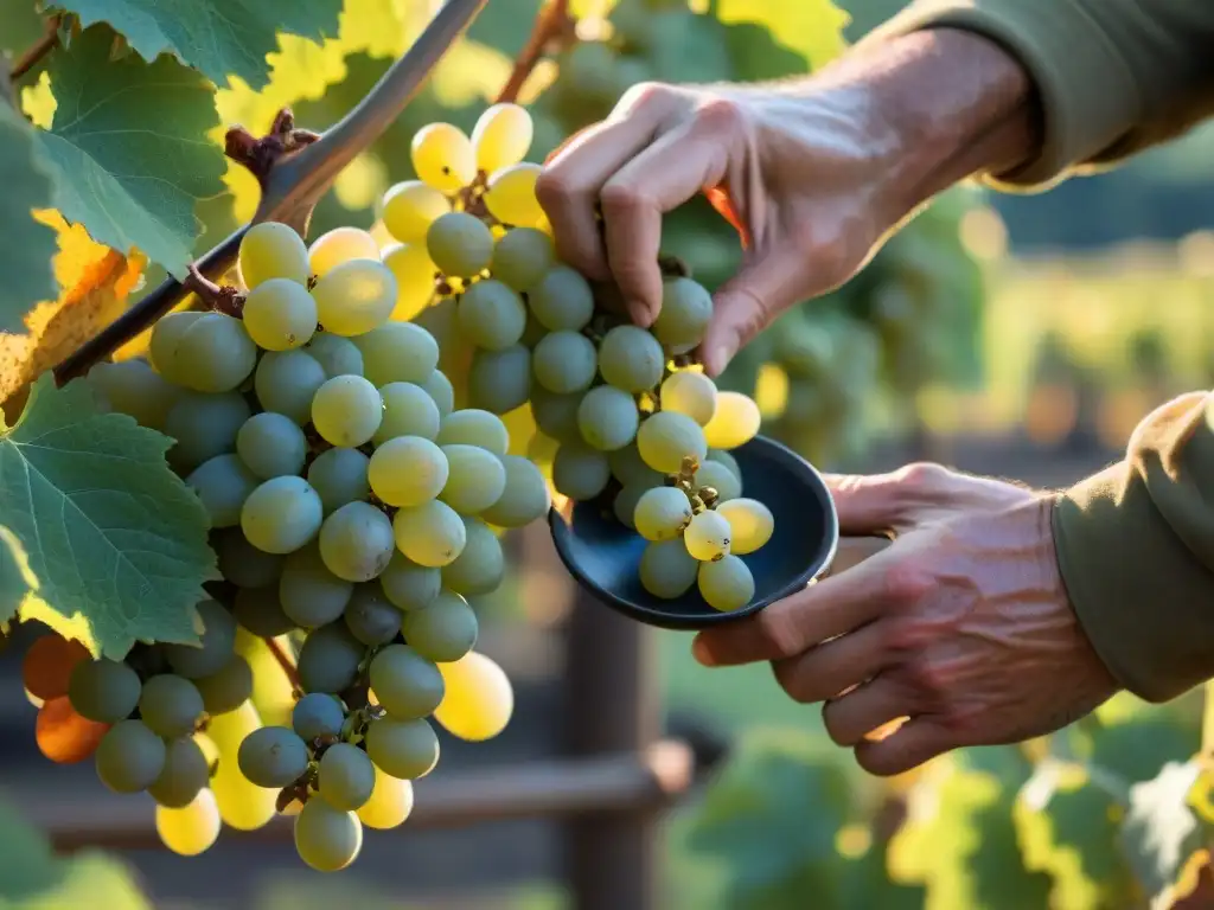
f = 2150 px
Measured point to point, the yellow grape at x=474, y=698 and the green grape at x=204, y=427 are 4.3 inches apart.
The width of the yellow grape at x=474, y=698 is 0.8 inches.
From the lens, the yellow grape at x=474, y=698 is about 22.8 inches away.
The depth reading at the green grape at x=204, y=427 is 20.6 inches.
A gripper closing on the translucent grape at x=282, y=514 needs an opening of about 0.8 inches.
